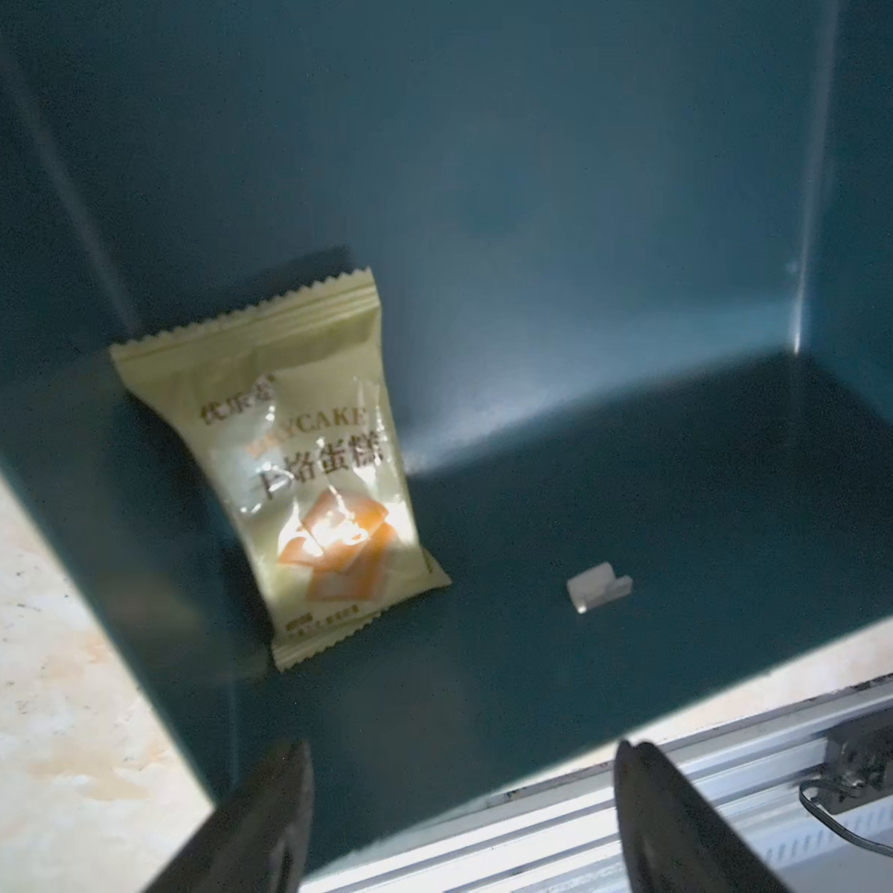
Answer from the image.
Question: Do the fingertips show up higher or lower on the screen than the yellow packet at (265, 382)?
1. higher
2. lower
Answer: 2

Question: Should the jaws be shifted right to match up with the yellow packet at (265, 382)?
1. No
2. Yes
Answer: 1

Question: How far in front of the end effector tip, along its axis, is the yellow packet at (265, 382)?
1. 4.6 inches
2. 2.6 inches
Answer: 2

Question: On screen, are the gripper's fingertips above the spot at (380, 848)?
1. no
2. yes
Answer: 2

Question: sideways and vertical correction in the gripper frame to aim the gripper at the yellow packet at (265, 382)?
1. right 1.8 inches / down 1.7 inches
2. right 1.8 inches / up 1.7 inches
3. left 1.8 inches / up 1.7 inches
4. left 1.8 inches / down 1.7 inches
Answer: 3

